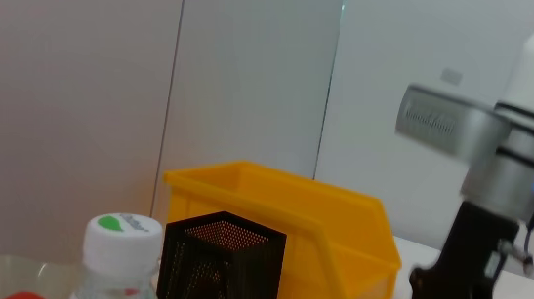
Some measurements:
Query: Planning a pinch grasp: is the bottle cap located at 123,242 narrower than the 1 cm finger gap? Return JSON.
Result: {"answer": false}
